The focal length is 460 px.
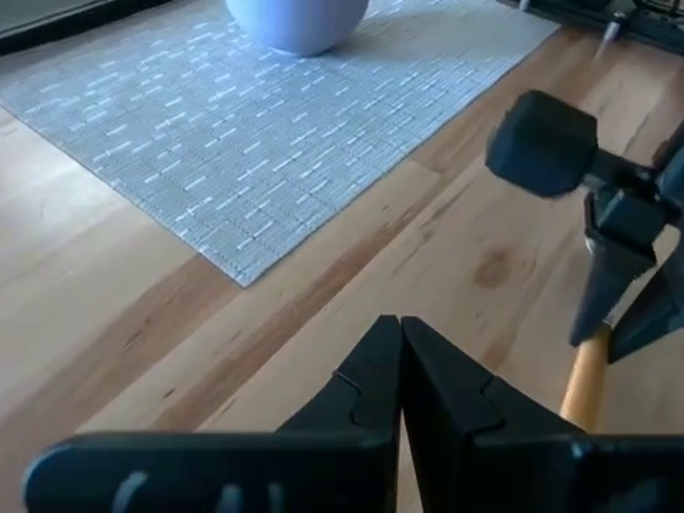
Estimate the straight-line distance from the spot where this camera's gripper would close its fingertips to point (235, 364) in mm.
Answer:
163

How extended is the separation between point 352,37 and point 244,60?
12.0 cm

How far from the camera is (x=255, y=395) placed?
0.785 ft

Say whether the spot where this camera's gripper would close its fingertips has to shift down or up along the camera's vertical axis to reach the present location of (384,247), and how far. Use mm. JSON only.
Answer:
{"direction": "up", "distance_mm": 27}

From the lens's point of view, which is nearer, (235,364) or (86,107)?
(235,364)

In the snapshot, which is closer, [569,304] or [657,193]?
[657,193]

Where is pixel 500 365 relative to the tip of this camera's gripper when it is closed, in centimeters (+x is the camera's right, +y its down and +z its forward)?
(7.3, 4.0, 14.2)

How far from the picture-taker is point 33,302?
10.80 inches

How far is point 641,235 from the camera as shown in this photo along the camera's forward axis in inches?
7.73

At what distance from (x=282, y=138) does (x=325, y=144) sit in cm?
3.5

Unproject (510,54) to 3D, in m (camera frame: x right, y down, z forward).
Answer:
(0.179, -0.213, 0.480)

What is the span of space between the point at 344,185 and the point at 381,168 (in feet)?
0.115

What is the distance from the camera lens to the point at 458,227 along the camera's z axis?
318 mm

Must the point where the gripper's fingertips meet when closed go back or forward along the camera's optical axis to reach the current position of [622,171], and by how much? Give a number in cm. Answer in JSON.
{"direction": "forward", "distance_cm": 9.0}

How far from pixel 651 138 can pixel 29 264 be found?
0.489m

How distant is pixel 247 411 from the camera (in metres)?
0.234

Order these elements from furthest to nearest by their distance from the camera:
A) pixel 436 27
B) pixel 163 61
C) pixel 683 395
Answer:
1. pixel 436 27
2. pixel 163 61
3. pixel 683 395

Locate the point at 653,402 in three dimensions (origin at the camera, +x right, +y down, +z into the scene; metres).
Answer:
(0.167, 0.078, 0.237)

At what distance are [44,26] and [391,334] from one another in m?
0.543

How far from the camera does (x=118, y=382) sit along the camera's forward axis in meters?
0.243

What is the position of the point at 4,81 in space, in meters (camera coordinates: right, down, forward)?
(-0.300, -0.156, 0.423)

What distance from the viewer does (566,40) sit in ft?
1.661

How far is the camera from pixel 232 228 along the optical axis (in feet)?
1.030

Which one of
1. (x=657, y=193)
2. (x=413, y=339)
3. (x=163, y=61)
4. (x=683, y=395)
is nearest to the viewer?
(x=413, y=339)

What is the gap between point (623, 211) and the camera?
0.640 feet

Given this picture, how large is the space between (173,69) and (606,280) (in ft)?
1.354

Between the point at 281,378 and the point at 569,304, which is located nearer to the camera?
the point at 281,378
